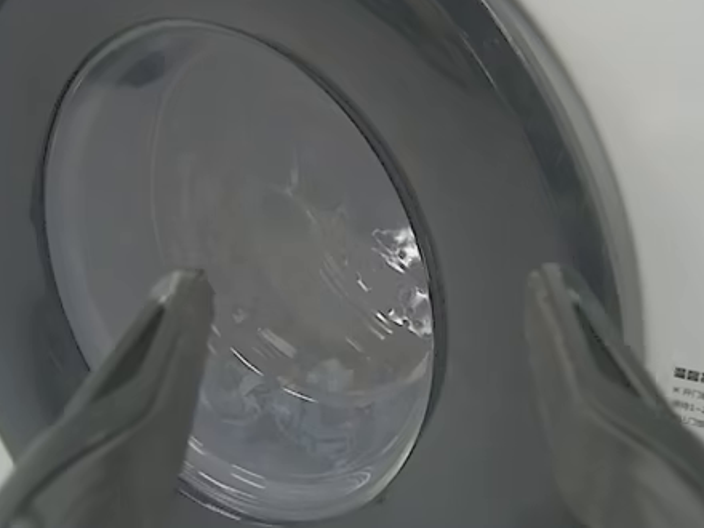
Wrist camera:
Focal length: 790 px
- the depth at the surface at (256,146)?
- 18.1 in or so.
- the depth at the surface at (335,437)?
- 19.3 in or so.
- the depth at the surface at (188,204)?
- 20.2 in or so.
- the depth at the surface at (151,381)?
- 3.5 in or so.
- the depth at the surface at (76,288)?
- 22.4 in or so.
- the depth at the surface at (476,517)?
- 15.0 in or so.
